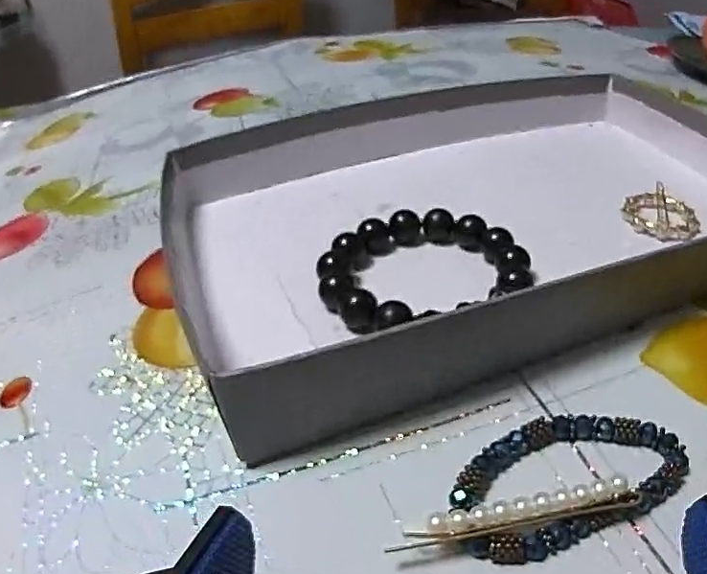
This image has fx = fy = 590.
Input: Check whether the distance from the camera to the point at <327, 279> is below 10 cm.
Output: No.
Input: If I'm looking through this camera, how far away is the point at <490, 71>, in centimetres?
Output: 51.6 cm.
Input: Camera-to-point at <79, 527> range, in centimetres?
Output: 16.1 cm.
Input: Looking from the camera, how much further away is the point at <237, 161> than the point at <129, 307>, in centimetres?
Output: 6.5 cm.
